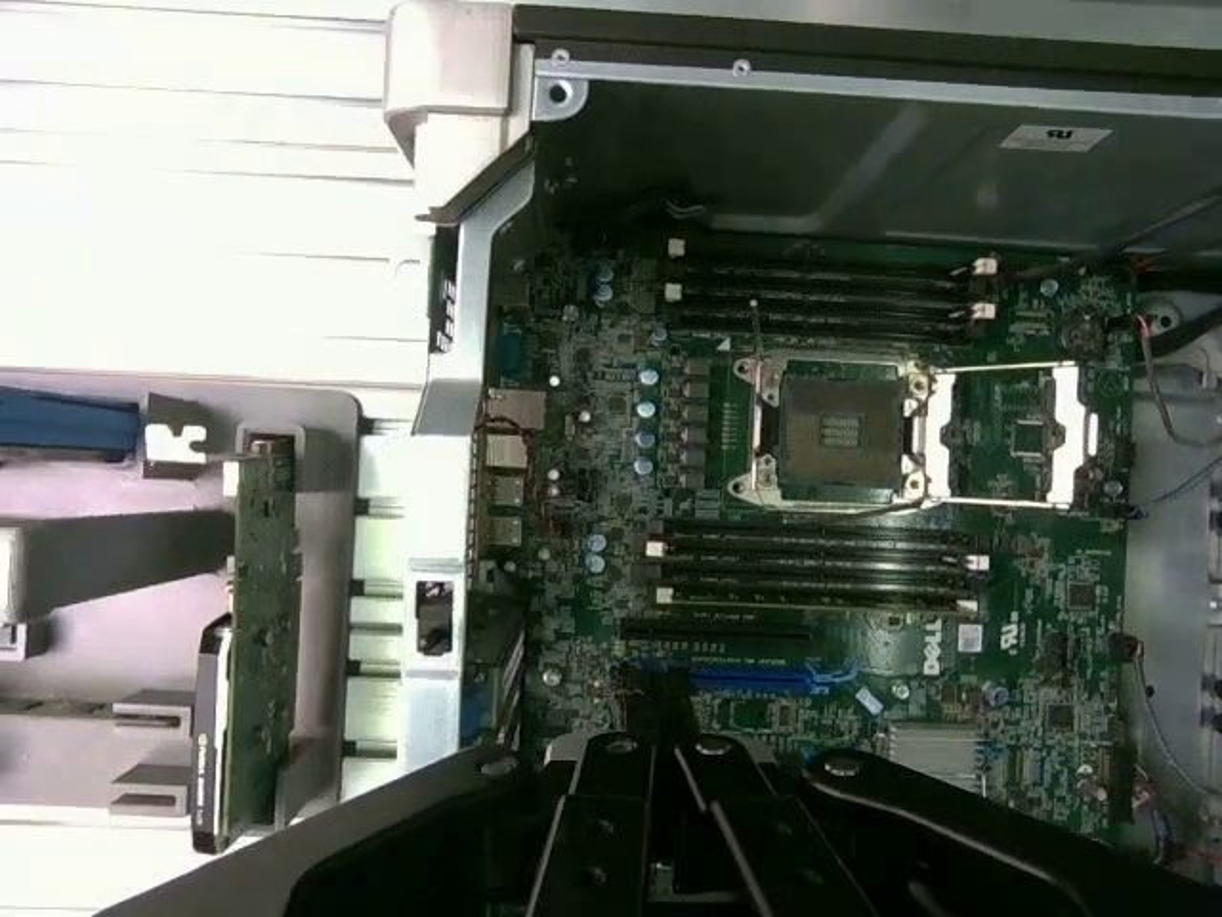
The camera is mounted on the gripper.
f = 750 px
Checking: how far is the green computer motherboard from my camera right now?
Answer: 35 cm or so.
